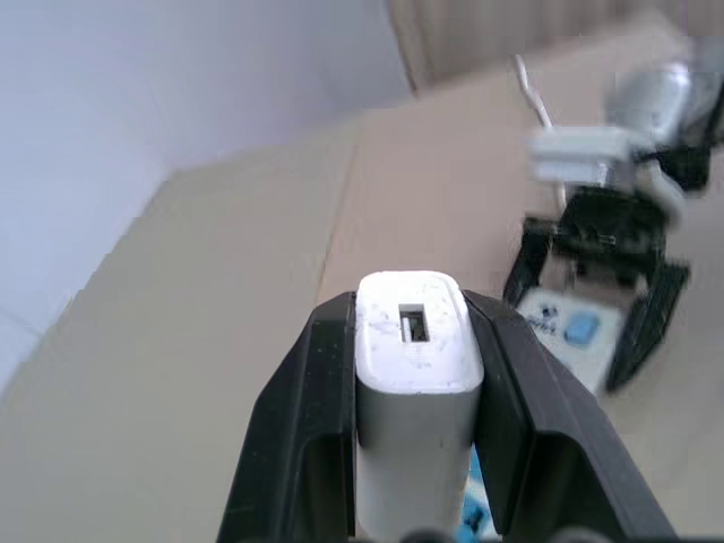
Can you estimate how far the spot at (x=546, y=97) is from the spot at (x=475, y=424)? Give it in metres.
0.531 meters

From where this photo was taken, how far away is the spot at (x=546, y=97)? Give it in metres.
0.514 meters

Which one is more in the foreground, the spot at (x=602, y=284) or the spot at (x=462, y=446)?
The spot at (x=462, y=446)

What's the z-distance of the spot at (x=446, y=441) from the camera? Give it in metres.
0.076 meters

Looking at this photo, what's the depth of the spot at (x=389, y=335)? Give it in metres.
0.079 meters

